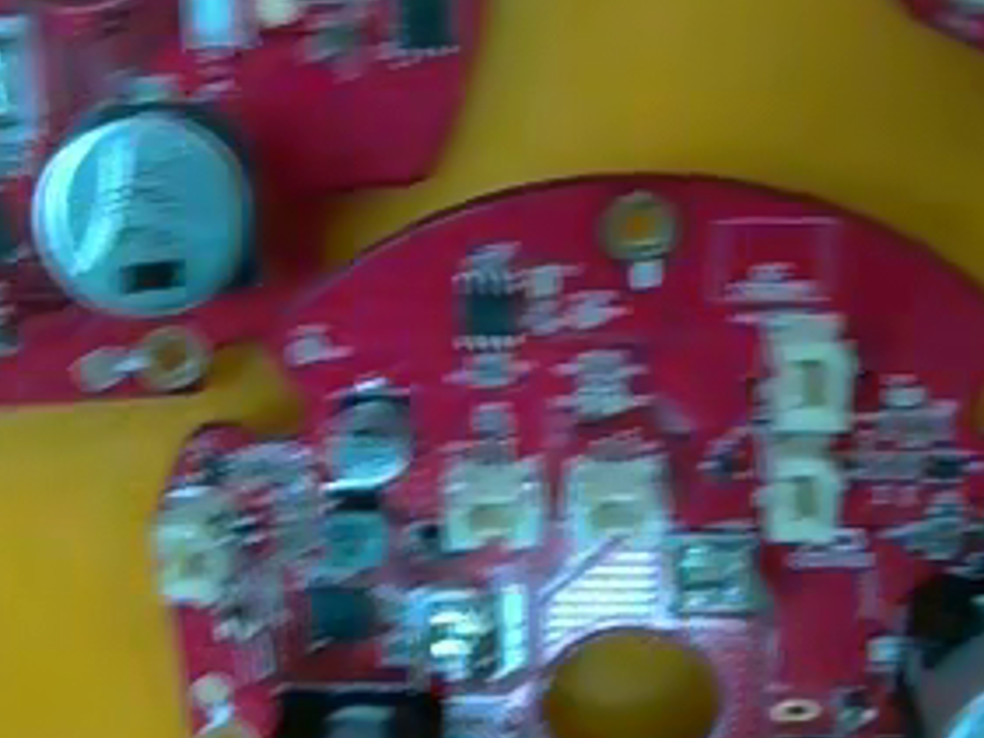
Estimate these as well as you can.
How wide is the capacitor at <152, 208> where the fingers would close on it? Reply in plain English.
Around 1.7 cm, I'd say.

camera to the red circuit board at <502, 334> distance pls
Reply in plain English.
I'd say 12.2 cm.

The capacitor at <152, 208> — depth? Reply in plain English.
The camera is 11.0 cm from the capacitor at <152, 208>.

